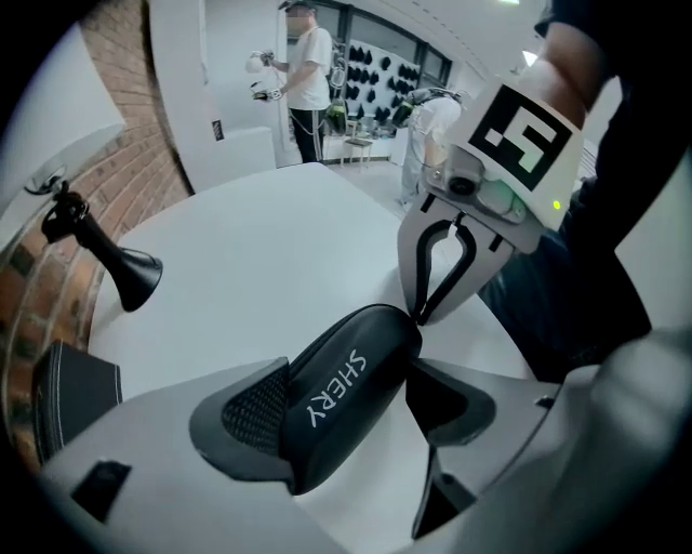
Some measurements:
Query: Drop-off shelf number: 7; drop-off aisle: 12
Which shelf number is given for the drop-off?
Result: Shelf 7
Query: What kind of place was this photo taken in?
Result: An indoor workroom
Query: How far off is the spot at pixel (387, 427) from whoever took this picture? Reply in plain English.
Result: Around 11.1 cm.
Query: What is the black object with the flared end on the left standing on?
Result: The black object with the flared end is on the white table.
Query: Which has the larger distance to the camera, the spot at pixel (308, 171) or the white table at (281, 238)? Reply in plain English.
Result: The spot at pixel (308, 171), it's more distant.
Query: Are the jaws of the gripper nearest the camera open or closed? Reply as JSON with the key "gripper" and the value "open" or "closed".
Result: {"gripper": "open"}
